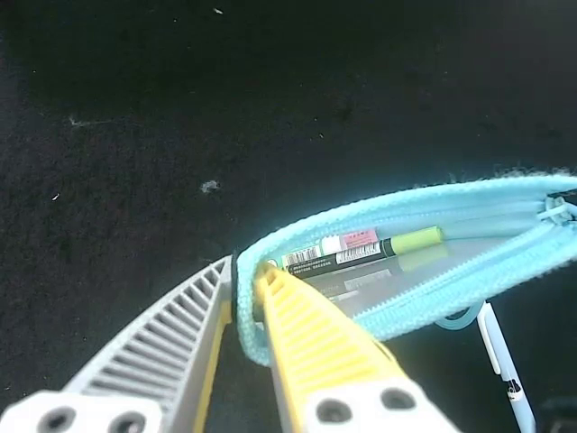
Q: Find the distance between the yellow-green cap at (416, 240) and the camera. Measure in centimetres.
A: Its depth is about 17.6 centimetres.
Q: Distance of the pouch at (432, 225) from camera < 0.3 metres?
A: yes
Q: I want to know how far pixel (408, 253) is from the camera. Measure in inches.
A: Around 7.0 inches.
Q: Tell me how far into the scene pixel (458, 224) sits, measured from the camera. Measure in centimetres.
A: About 17.5 centimetres.
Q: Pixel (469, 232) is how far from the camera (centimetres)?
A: I'd estimate 17.4 centimetres.
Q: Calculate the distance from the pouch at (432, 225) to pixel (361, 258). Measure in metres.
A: Just about 0.033 metres.
